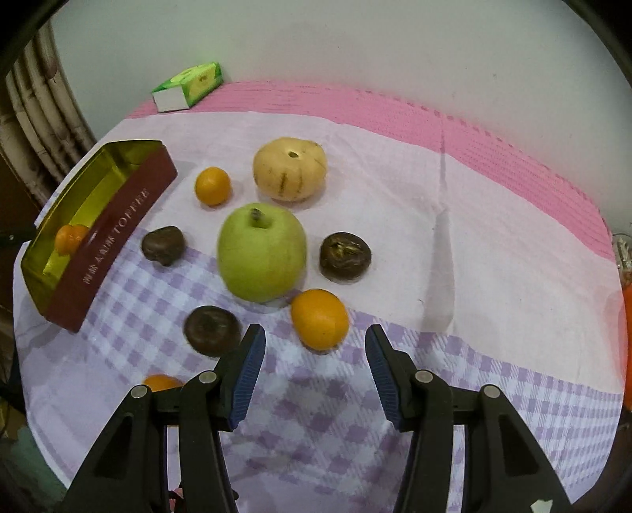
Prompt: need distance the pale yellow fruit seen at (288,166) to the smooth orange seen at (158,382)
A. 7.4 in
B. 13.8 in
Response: A. 7.4 in

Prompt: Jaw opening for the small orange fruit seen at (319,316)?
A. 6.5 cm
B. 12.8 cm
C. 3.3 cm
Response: C. 3.3 cm

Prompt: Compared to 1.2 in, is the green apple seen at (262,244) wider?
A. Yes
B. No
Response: A. Yes

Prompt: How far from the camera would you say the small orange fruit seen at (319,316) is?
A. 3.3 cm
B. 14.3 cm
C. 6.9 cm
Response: B. 14.3 cm

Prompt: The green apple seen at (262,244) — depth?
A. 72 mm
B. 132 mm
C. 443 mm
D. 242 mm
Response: B. 132 mm

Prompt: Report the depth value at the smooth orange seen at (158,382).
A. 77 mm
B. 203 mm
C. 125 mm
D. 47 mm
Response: C. 125 mm

